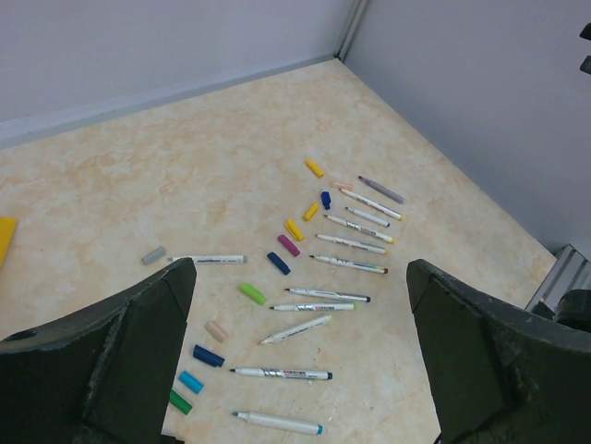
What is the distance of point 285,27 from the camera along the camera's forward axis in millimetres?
789

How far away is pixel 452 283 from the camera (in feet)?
0.37

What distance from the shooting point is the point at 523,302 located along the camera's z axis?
0.66 metres

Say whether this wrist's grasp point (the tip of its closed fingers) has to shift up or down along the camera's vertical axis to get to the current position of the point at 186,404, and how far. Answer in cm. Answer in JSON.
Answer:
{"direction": "down", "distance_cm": 18.9}

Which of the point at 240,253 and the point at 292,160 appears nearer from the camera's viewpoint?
the point at 240,253

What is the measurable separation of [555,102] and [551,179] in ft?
0.53

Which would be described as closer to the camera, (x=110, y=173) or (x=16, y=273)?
(x=16, y=273)

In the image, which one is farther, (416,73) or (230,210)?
(416,73)

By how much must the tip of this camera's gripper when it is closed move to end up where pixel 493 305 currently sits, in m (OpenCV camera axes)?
(0.050, 0.003, -0.055)

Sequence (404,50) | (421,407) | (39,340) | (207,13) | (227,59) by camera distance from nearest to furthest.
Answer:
1. (39,340)
2. (421,407)
3. (207,13)
4. (227,59)
5. (404,50)

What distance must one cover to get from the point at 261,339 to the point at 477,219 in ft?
1.72

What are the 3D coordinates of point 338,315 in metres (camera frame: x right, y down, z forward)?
(0.057, 0.139, 0.539)

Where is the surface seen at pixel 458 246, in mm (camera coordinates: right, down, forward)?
(304, 46, 690)

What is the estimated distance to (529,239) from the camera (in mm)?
764

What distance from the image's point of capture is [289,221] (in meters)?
0.60

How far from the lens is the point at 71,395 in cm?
7.0

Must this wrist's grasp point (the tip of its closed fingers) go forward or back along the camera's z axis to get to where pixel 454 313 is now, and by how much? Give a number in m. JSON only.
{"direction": "back", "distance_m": 0.047}

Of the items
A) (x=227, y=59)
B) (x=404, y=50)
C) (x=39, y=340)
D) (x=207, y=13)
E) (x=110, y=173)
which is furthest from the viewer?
(x=404, y=50)

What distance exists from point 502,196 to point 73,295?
864mm

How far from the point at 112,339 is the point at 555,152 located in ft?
2.85

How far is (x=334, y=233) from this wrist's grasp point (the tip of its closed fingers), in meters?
0.47

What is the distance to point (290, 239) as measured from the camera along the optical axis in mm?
588

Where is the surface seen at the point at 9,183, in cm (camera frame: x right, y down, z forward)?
(-41.1, -5.5, 50.5)

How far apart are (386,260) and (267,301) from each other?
8.91 inches

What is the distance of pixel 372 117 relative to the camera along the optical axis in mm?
844

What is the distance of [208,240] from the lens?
546mm

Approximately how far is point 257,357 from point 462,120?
696mm
